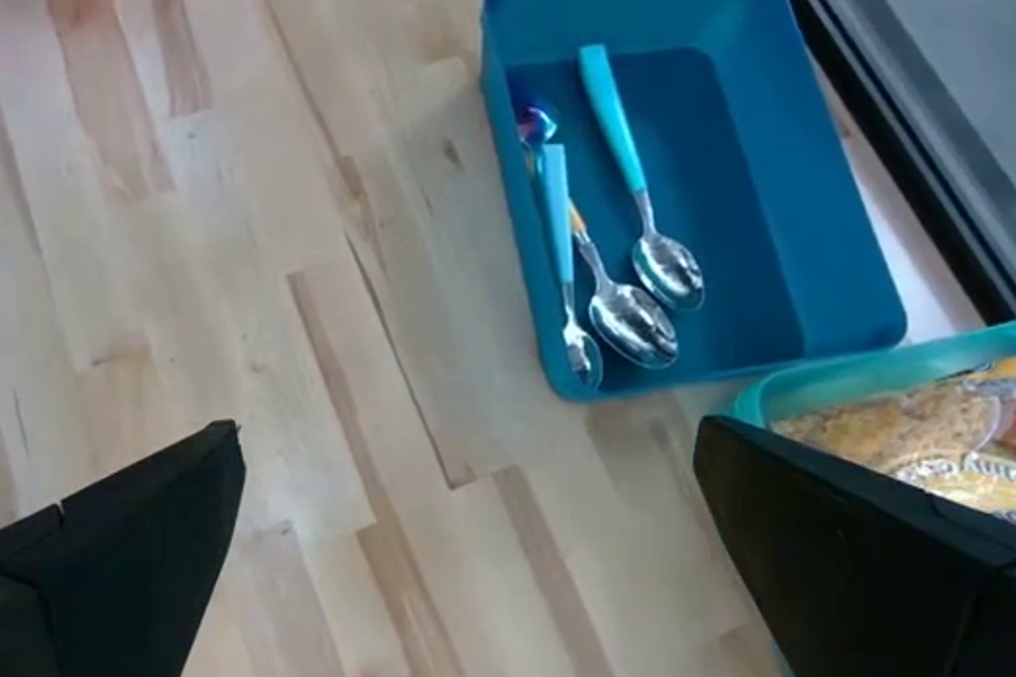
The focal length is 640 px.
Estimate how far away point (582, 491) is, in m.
0.362
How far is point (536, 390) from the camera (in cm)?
37.5
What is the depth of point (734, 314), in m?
0.394
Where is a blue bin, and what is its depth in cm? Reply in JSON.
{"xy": [730, 123], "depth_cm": 43.0}
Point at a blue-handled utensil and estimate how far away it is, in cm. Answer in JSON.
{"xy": [666, 263], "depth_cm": 38.0}
